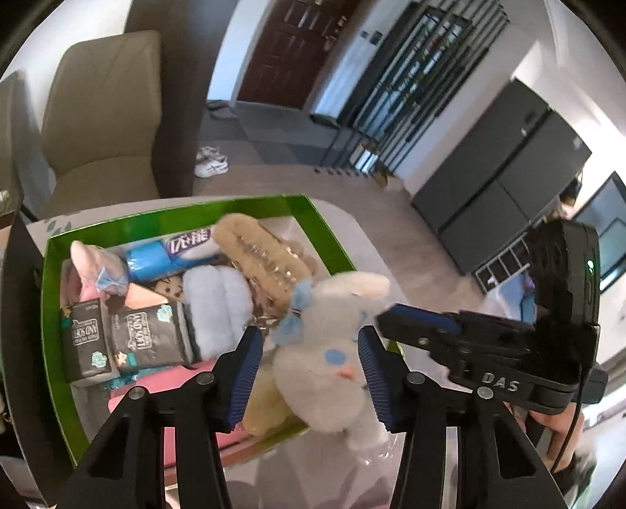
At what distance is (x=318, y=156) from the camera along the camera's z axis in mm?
2073

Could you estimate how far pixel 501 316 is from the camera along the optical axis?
1967 millimetres

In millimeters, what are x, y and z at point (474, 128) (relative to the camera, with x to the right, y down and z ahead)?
(1378, -1092, 1559)

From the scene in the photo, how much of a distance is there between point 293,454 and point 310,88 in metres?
3.172

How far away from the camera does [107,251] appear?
0.157m

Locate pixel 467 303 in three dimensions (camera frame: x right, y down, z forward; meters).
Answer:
(1.331, 0.403, 1.778)

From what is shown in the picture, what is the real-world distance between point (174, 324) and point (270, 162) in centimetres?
174.1

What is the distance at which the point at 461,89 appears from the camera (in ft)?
5.041

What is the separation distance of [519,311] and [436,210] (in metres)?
1.930

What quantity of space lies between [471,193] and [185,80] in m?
2.130

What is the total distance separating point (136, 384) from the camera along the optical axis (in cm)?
12.5

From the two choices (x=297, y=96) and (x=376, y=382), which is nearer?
(x=376, y=382)

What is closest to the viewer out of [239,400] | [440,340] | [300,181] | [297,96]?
[239,400]

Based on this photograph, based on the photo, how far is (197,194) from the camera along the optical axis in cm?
127.4

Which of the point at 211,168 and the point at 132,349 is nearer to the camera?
the point at 132,349

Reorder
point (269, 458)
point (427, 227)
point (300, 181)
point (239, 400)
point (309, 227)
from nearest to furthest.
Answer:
point (239, 400) → point (269, 458) → point (309, 227) → point (300, 181) → point (427, 227)

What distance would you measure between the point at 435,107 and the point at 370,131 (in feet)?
2.301

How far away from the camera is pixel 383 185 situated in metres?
2.233

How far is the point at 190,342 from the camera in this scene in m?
0.165

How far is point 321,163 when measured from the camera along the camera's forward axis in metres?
1.867

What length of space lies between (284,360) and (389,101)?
197.5 cm

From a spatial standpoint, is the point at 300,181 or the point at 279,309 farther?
the point at 300,181

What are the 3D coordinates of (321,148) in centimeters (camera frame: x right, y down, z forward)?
(8.6, -101.2, 219.7)
